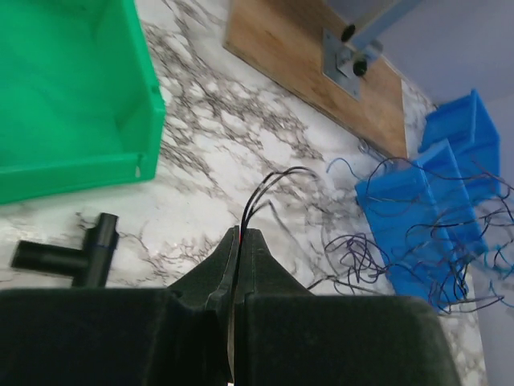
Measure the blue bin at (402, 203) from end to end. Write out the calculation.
Physical span ~ 20.6 cm
Edges: (402, 169), (454, 302)
Span in the image = sqrt((454 - 402)**2 + (302 - 169)**2) = 143 px
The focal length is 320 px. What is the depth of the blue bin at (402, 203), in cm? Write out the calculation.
Distance = focal length * physical span / span in the image = 320 * 20.6 / 143 = 46.1 cm
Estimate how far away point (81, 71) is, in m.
0.273
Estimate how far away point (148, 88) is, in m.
0.227
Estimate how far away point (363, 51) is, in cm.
48.9
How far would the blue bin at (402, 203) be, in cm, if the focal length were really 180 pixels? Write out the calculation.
Distance = focal length * physical span / span in the image = 180 * 20.6 / 143 = 25.9 cm
